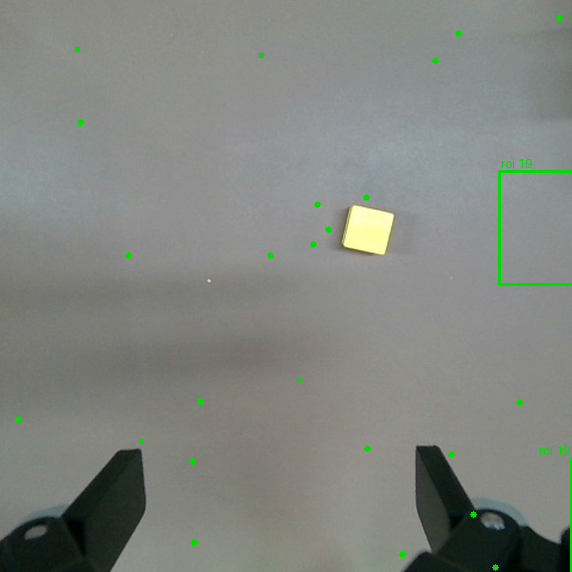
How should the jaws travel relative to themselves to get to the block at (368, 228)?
8 cm right, 9 cm up and 40 cm forward.

